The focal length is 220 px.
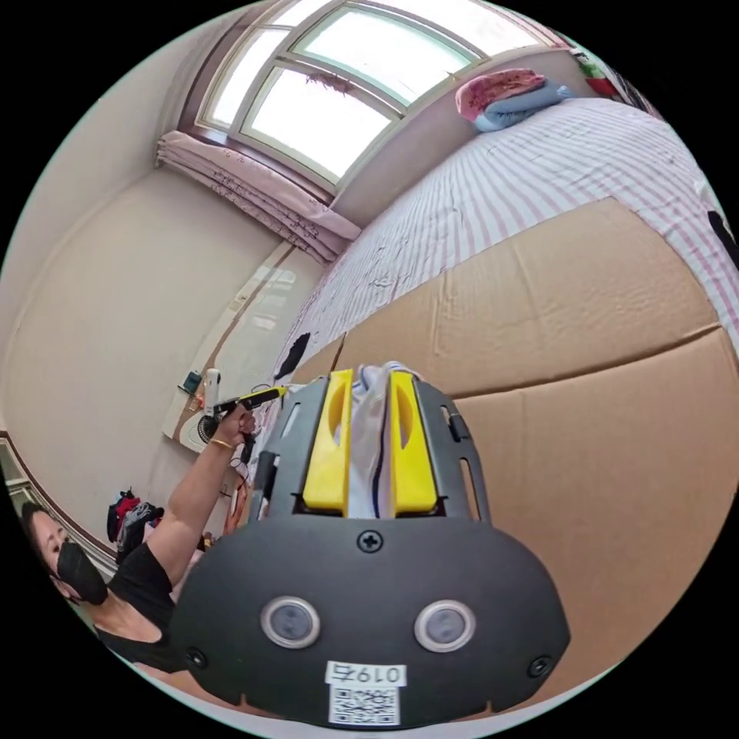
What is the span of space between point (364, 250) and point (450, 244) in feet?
2.856

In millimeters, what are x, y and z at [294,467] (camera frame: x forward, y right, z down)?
(67, -26, 30)

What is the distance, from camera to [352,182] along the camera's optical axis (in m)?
1.313

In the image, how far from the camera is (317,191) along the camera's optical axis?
1.550 metres

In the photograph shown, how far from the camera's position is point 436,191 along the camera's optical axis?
71.6 cm

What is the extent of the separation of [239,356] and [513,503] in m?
1.610

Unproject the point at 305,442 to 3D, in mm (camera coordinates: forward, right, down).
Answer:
(76, -25, 24)

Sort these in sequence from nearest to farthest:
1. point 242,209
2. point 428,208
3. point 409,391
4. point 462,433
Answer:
point 462,433 → point 409,391 → point 428,208 → point 242,209

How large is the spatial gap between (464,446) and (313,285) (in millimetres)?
2017

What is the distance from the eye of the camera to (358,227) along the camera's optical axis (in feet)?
5.281

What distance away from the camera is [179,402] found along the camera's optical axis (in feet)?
3.467

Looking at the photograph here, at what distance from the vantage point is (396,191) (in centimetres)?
131.0

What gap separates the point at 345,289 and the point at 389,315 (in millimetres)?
678

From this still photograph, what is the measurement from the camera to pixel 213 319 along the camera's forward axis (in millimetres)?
1341

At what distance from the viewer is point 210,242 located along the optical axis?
1.380 meters

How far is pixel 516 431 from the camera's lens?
152 millimetres

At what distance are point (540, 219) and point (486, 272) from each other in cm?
14.8

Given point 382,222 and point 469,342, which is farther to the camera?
point 382,222

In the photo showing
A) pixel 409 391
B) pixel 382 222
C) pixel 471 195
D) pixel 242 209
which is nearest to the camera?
pixel 409 391

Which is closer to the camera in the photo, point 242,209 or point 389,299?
point 389,299

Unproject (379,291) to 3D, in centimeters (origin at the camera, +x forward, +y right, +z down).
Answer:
(63.6, 2.0, -26.3)

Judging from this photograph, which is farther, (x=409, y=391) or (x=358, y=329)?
(x=358, y=329)

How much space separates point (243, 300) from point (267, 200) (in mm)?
991
